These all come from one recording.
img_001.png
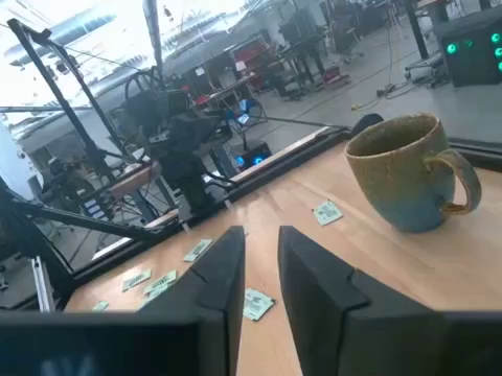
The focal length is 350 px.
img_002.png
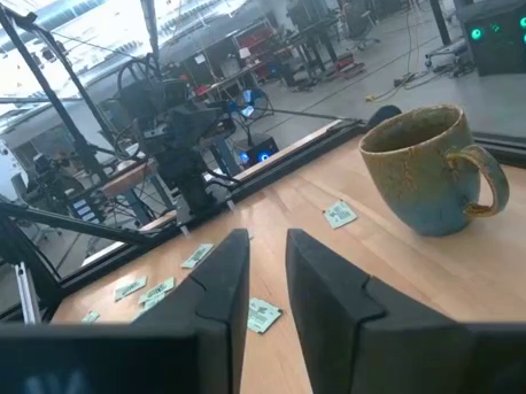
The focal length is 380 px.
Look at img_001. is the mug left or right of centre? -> right
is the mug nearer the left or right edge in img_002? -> right
